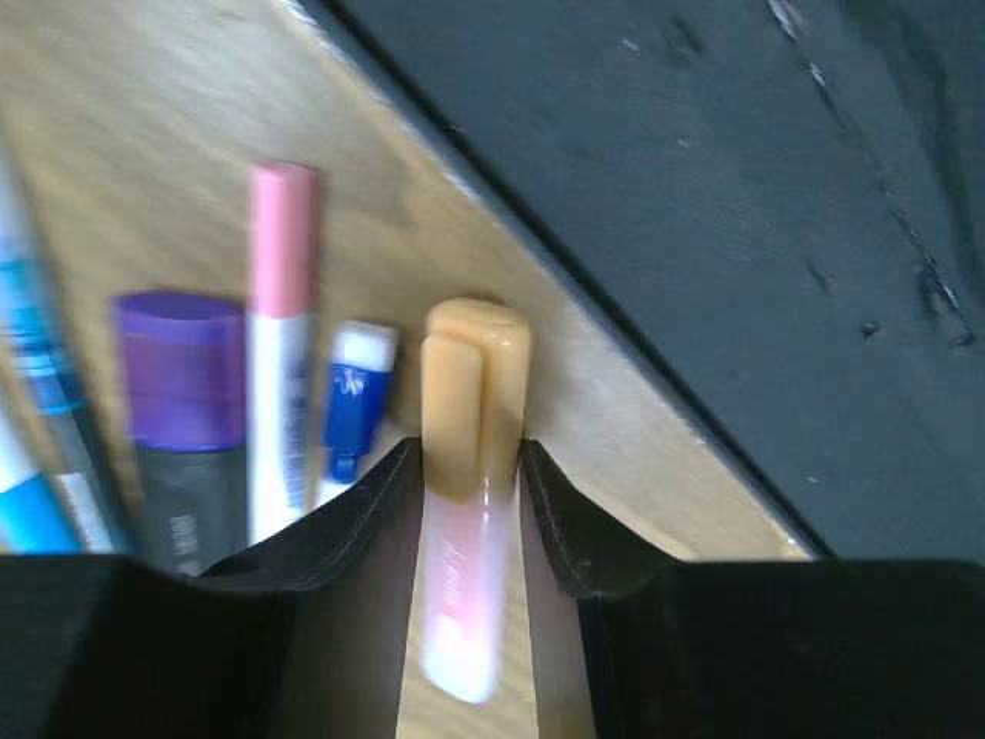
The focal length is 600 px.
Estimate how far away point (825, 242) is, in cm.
13.5
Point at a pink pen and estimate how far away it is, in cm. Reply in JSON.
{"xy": [285, 214], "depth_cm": 12.5}
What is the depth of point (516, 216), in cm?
13.2
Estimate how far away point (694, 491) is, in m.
0.165
